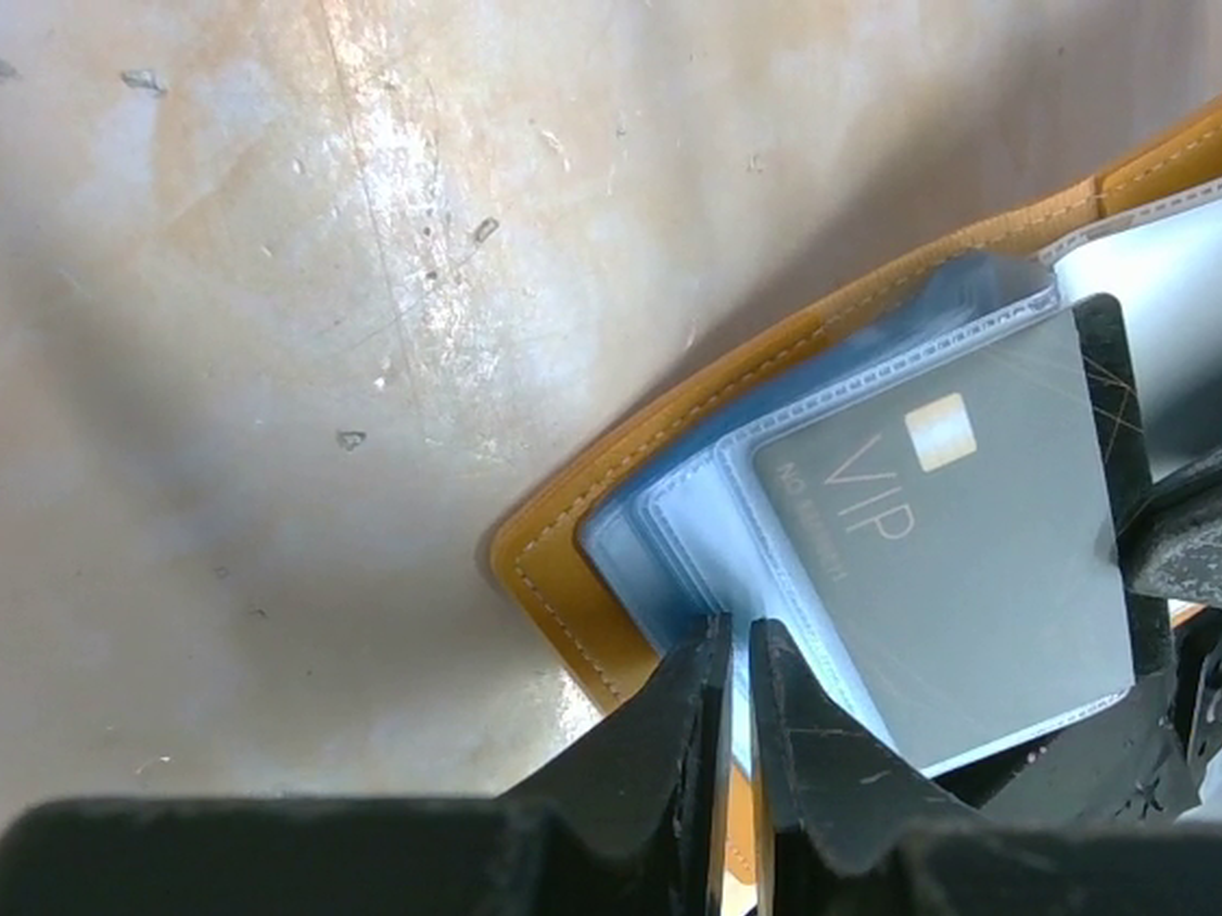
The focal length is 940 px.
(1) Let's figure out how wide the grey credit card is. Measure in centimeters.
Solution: Close to 4.7cm.
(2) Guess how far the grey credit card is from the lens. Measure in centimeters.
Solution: Estimated at 14.0cm.
